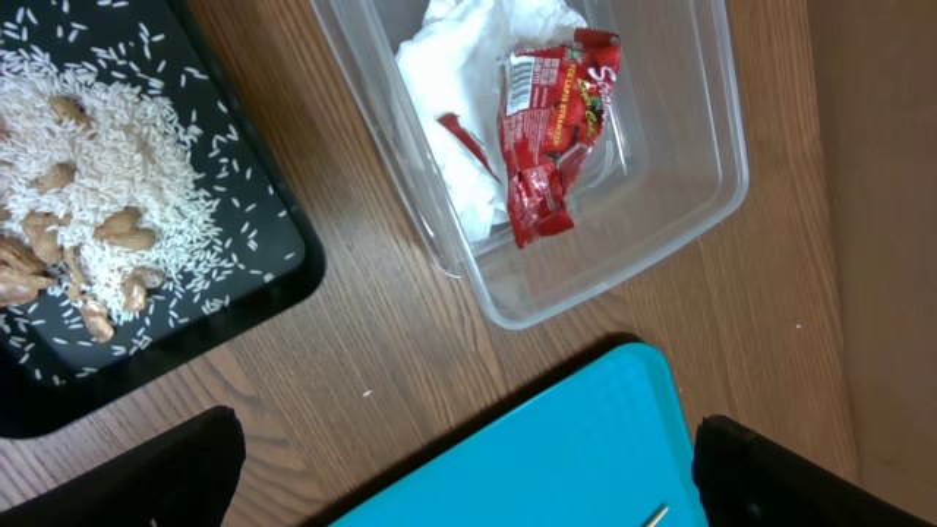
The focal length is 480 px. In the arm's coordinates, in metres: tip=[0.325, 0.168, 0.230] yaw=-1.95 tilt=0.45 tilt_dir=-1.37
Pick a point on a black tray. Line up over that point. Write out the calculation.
Black tray: pixel (95, 375)
Going straight down, the gripper lands at: (334, 243)
Gap right in the picture ≈ -0.139 m
Gap up in the picture ≈ -0.070 m
Picture right, in the arm's axes = (cos(yaw), sin(yaw)) = (cos(-1.95), sin(-1.95)) = (-0.370, -0.929)
Picture up, in the arm's axes = (-sin(yaw), cos(yaw)) = (0.929, -0.370)
Move = gap right × picture right + gap up × picture up = -0.139 × (-0.370, -0.929) + (-0.070) × (0.929, -0.370) = (-0.014, 0.155) m
New position = tip + move = (0.325, 0.168) + (-0.014, 0.155) = (0.311, 0.323) m
Distance to move = √((-0.014)² + 0.155²) = 0.156 m
Lined up to begin with (within 0.02 m)? 0.156 ≥ 0.02, so no
